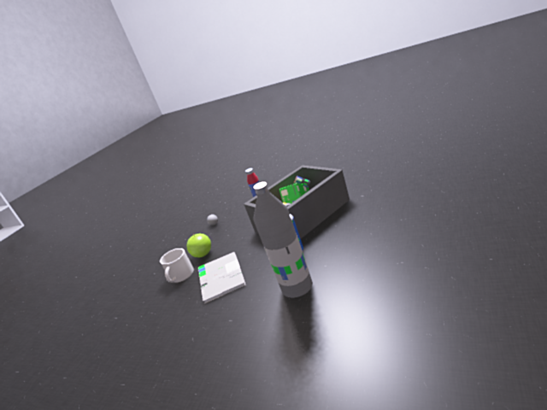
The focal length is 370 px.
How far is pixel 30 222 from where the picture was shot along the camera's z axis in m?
2.372

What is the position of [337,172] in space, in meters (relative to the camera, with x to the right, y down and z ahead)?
(0.218, -0.113, 1.273)

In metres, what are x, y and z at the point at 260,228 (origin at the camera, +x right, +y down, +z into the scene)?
(-0.032, 0.056, 0.885)

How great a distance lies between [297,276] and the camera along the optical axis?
3.072 ft

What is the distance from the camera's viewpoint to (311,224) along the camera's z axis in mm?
1224

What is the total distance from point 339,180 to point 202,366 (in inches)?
28.89

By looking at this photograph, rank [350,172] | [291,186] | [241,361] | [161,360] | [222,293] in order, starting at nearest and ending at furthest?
1. [241,361]
2. [161,360]
3. [222,293]
4. [291,186]
5. [350,172]

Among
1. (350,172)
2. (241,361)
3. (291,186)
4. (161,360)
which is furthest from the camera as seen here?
(350,172)

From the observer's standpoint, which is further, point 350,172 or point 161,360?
point 350,172

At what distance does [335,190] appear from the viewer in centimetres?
127.2

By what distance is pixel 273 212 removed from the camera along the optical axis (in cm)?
86.5

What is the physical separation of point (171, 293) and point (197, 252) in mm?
164

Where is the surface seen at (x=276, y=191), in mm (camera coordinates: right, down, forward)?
(11, -48, 1350)

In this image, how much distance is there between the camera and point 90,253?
1.637 m

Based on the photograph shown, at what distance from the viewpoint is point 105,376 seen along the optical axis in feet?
3.045

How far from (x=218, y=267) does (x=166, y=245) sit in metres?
0.378

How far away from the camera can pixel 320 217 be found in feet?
4.083

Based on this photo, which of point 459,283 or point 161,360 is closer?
point 459,283

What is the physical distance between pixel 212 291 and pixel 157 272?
0.315m

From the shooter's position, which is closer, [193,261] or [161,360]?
[161,360]

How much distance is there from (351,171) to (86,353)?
1.125 metres

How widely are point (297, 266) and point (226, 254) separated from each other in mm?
396

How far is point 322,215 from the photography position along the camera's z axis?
1251 millimetres
